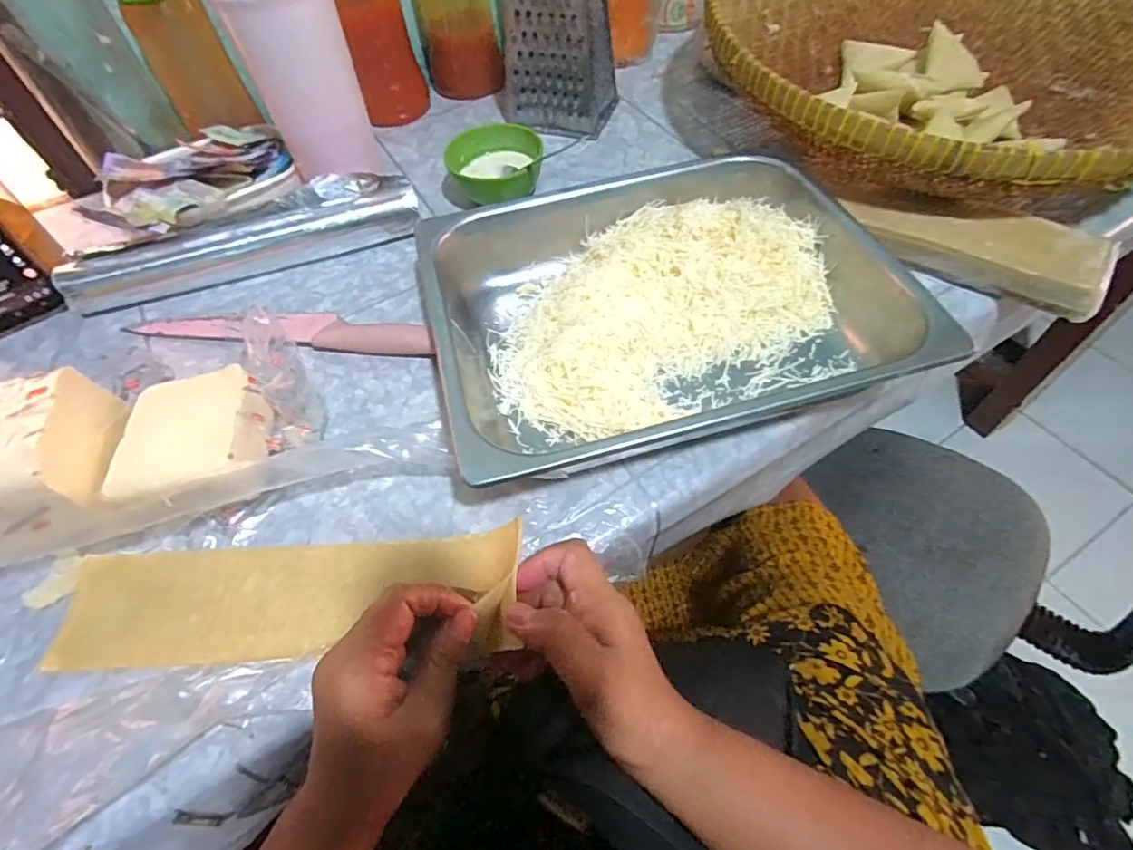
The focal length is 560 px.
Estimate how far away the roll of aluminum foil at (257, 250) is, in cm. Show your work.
Edge pixels: (55, 286), (416, 194)
Actual size parallel to the image plane ≈ 33.3 cm
Size in pixels = √((416 − 55)² + (286 − 194)²) = 373 px
Depth = focal length × actual size / size in pixels = 560 × 33.3 / 373 = 50.0 cm
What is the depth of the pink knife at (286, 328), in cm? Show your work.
Edge pixels: (127, 328), (434, 353)
Actual size parallel to the image plane ≈ 25.5 cm
Size in pixels = √((434 − 127)² + (353 − 328)²) = 308 px
Depth = focal length × actual size / size in pixels = 560 × 25.5 / 308 = 46.4 cm
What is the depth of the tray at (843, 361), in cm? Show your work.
Edge pixels: (454, 452), (973, 340)
Actual size parallel to the image plane ≈ 39.6 cm
Size in pixels = √((973 − 454)² + (452 − 340)²) = 531 px
Depth = focal length × actual size / size in pixels = 560 × 39.6 / 531 = 41.8 cm
